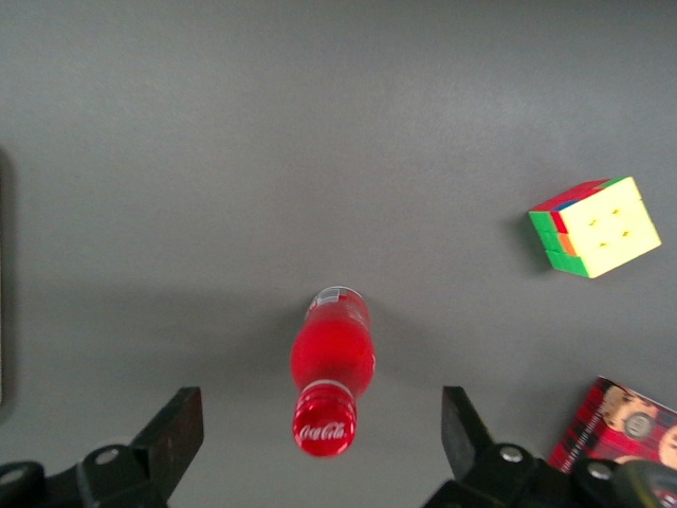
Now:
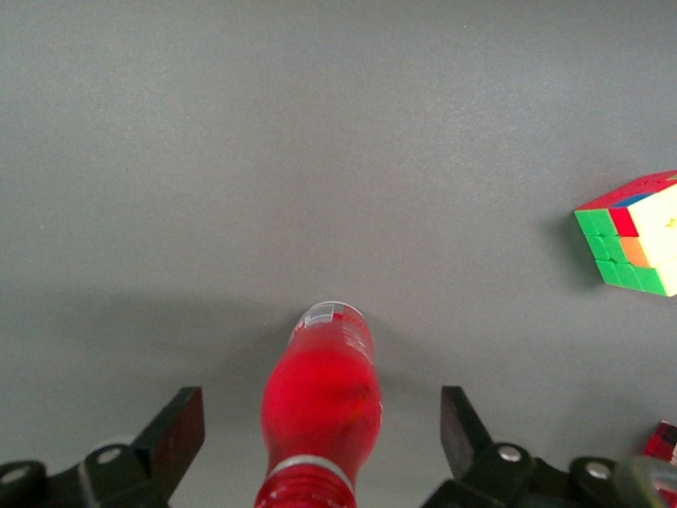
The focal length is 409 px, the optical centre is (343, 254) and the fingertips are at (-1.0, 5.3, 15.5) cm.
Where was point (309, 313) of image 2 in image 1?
[320, 296]
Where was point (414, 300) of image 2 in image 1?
[402, 284]
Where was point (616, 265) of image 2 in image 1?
[558, 254]
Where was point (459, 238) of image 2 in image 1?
[437, 234]
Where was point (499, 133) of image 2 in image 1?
[468, 150]
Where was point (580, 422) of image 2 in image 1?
[535, 378]
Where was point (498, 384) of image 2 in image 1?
[470, 349]
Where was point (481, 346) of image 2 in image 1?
[456, 320]
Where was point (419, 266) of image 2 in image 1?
[406, 257]
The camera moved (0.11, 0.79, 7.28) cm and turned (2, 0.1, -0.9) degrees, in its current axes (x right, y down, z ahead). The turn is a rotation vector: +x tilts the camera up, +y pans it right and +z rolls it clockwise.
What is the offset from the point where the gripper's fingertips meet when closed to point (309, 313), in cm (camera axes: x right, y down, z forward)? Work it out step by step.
In image 1: (320, 296)
Lens distortion: small
Without the rotation = (320, 296) rotated by (-2, -0.1, 0.9) degrees = (318, 310)
Shift in x = 318 - 309 = 9 px, too small to triangulate
Depth: about 26.8 cm
Right of the camera = (x - centre x) * depth / focal length = (309 - 343) * 26.8 / 409 = -2.2 cm
Down from the camera = (y - centre y) * depth / focal length = (313 - 254) * 26.8 / 409 = 3.9 cm
From the fingertips = (right, down, depth) - fingertips = (-2.2, 3.9, 26.8) - (-1.0, 5.3, 15.5) = (-1.2, -1.4, 11.3) cm
Between the fingers? no
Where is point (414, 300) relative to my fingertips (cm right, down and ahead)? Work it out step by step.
In image 1: (402, 284)
Lens distortion: small
Without the rotation = (402, 284) rotated by (-2, -0.1, 0.9) degrees = (401, 299)
Shift in x = 401 - 414 = -13 px
Pixels from centre = 401 - 343 = 58 px
Depth = (focal length * move right - pixels from centre * move ahead) / shift = (409 * 0.11 - 58 * 7.28) / (-13) = (44.99 - 422.24) / (-13) = -377.25 / (-13) = 29.0 cm
Right of the camera = (x - centre x) * depth / focal length = (414 - 343) * 29.0 / 409 = 5.0 cm
Down from the camera = (y - centre y) * depth / focal length = (300 - 254) * 29.0 / 409 = 3.3 cm
From the fingertips = (right, down, depth) - fingertips = (5.0, 3.3, 29.0) - (-1.0, 5.3, 15.5) = (6.0, -2.0, 13.5) cm
Between the fingers? no
